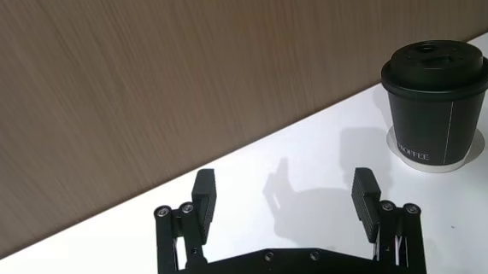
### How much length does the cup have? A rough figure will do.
~12 centimetres

